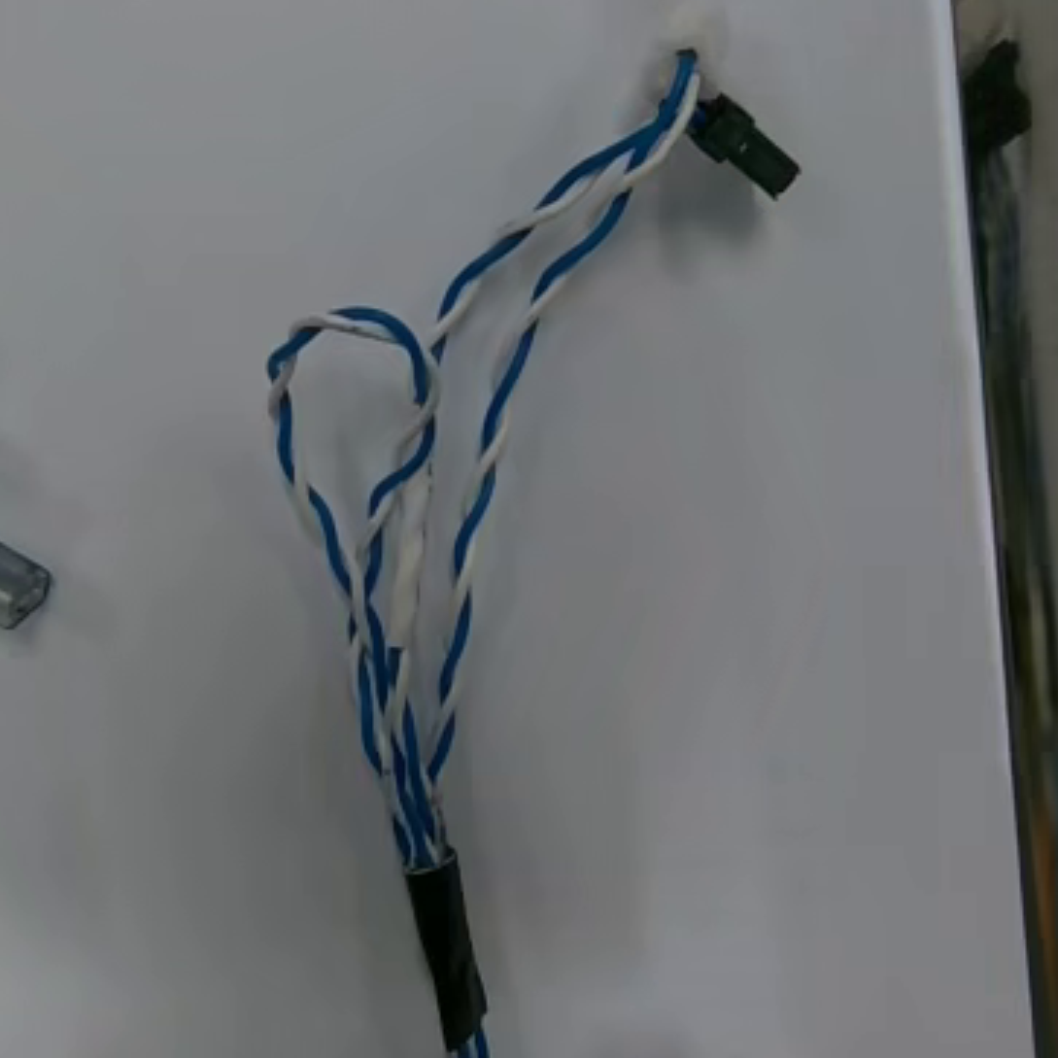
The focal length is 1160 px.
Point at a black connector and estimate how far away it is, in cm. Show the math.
Location: (718, 129)
Endpoints: (696, 110), (792, 182)
Apparent span = sqrt((792 - 696)**2 + (182 - 110)**2) = 120 px
Physical span ~ 1.0 cm
Depth = focal length * physical span / apparent span = 1160 * 1.0 / 120 = 9.7 cm
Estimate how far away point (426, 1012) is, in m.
0.124
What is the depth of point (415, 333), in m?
0.109
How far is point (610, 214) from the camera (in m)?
0.105
